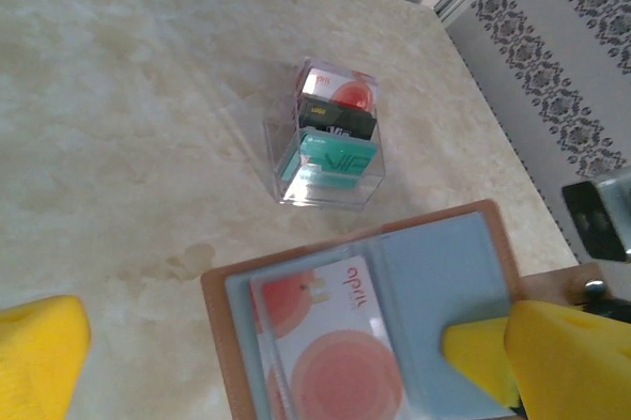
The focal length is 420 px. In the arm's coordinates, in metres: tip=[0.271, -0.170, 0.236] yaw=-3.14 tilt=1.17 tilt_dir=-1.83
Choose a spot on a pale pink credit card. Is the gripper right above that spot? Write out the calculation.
Pale pink credit card: pixel (326, 346)
Where the gripper would land: (98, 415)
Error right in the image ~ 0.074 m
Error up in the image ~ 0.023 m
Image right, in the arm's axes = (cos(yaw), sin(yaw)) = (cos(-3.14), sin(-3.14)) = (-1.000, -0.002)
Image up, in the arm's axes = (-sin(yaw), cos(yaw)) = (0.002, -1.000)
Move = error right * image right + error up * image up = 0.074 * (-1.000, -0.002) + 0.023 * (0.002, -1.000) = (-0.074, -0.023) m
Goal = tip + move = (0.271, -0.170) + (-0.074, -0.023) = (0.197, -0.193) m
Length of the move = sqrt((-0.074)**2 + (-0.023)**2) = 0.077 m
Lined up (within 0.02 m)? 0.077 >= 0.02, so no
